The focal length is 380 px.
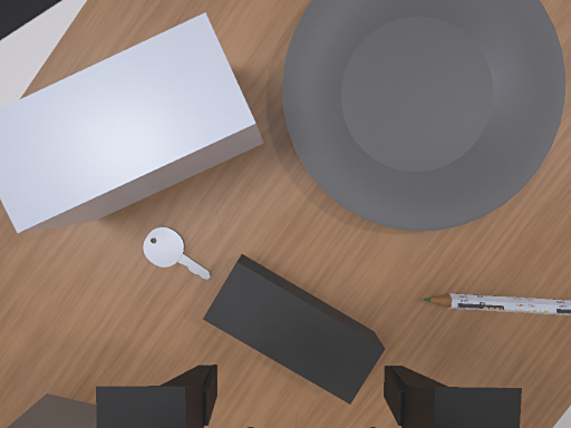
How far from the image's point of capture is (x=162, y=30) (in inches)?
9.66

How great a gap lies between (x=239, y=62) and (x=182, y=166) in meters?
0.091

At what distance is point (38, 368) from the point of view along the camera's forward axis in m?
0.259

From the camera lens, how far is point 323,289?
0.257 metres

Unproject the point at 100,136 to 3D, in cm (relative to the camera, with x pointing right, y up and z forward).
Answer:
(-8.6, 3.6, 17.6)

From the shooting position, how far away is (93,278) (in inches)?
10.05

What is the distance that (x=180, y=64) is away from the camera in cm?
17.4

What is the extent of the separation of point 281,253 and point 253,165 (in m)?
0.062

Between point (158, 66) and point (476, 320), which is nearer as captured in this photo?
point (158, 66)

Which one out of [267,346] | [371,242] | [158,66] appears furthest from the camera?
[371,242]

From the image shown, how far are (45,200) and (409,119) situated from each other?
0.213 m

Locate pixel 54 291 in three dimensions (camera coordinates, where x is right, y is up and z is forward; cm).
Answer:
(-15.7, -5.3, 25.6)

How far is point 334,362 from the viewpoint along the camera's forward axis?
0.757ft

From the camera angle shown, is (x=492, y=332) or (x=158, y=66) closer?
(x=158, y=66)

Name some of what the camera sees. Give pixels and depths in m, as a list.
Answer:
- key [171, 251]: 0.251 m
- pencil [503, 303]: 0.248 m
- plate [423, 105]: 0.245 m
- block [294, 329]: 0.229 m

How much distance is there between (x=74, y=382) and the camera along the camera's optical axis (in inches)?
10.23

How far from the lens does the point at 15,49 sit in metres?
0.248
